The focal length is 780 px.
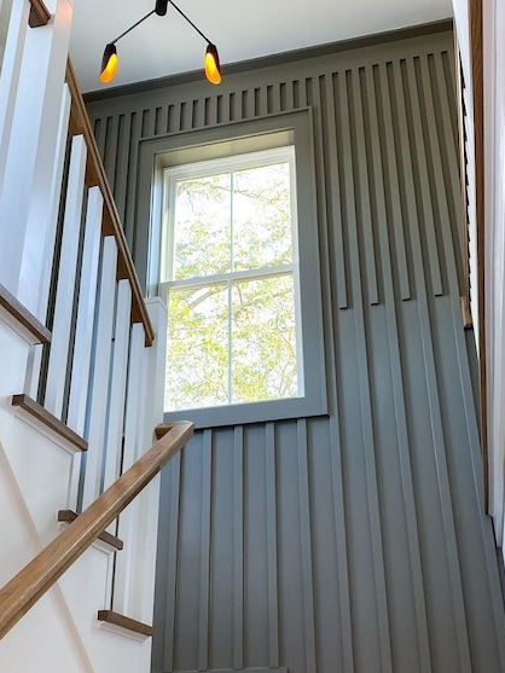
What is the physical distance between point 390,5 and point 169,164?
1488 millimetres

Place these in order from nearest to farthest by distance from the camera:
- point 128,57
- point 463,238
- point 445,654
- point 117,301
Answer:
point 117,301, point 445,654, point 463,238, point 128,57

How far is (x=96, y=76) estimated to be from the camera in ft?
15.3

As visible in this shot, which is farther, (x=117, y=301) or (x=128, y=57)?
(x=128, y=57)

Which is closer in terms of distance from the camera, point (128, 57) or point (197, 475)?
point (197, 475)

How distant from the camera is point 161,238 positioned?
4375mm

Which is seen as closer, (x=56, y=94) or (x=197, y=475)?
(x=56, y=94)

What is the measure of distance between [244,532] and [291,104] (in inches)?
93.6

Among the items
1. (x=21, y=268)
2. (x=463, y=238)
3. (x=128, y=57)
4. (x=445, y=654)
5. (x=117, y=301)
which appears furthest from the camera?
(x=128, y=57)

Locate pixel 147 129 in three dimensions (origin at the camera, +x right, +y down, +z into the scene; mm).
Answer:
(-599, -1185, 4590)

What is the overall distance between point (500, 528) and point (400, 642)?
620 mm

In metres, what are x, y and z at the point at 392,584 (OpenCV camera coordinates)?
(0.57, 1.01, 3.15)

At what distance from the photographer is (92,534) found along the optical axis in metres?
1.66

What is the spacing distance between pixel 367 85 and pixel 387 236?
98 centimetres

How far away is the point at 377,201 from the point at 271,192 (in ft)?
2.17

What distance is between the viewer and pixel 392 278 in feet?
12.4

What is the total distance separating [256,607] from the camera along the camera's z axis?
10.7 feet

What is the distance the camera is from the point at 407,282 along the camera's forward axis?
375 centimetres

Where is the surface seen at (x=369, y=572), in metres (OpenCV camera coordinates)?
(0.48, 0.98, 3.20)

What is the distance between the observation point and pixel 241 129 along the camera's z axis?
4419mm

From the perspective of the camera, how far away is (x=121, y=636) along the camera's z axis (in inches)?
77.5

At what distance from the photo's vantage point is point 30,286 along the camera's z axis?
1.84 m

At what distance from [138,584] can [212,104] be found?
10.2ft
